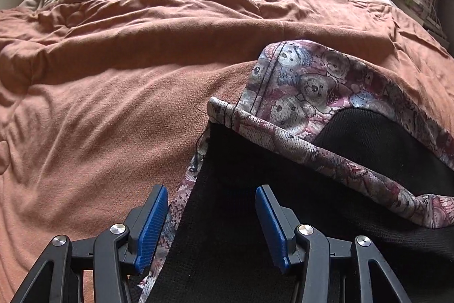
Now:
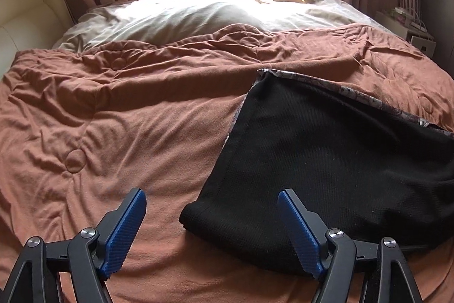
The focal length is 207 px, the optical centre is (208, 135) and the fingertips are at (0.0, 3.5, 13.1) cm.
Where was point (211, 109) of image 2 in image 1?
[178, 86]
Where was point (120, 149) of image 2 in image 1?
[42, 146]
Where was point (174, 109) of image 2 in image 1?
[120, 82]
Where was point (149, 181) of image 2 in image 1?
[73, 206]
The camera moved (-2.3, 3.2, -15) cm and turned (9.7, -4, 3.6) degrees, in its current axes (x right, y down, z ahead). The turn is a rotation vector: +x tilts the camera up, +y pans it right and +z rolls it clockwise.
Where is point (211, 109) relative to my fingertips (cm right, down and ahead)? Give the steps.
Match in image 1: (178, 86)
Lens distortion: small
Corrected for the turn = (178, 86) rotated by (-9.7, 4, -3.6) degrees = (191, 124)
Parallax in x = 191 - 211 = -20 px
Pixels from centre = 191 - 208 = -17 px
Depth = (focal length · move right - pixels from centre · move ahead) / parallax = (207 · (-2.3) - (-17) · (-15)) / (-20) = (-476.1 - 255) / (-20) = -731.1 / (-20) = 36.6 cm
Right of the camera = (x - centre x) · depth / focal length = (211 - 208) · 36.6 / 207 = 0.5 cm
Down from the camera = (y - centre y) · depth / focal length = (109 - 135) · 36.6 / 207 = -4.6 cm
From the fingertips = (right, down, depth) - fingertips = (0.5, -4.6, 36.6) - (0.0, 3.5, 13.1) = (0.5, -8.1, 23.5) cm
If I closed now, would that point be between the fingertips? no
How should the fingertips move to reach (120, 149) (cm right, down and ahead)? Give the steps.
Match in image 1: (42, 146)
Lens distortion: too large to triangulate
Depth ≈ 34.2 cm
Right of the camera ≈ -15.4 cm
Down from the camera ≈ 2.4 cm
From the fingertips = (right, down, depth) - fingertips = (-15.4, 2.4, 34.2) - (0.0, 3.5, 13.1) = (-15.4, -1.1, 21.1) cm
If I closed now, would that point be between the fingertips? no
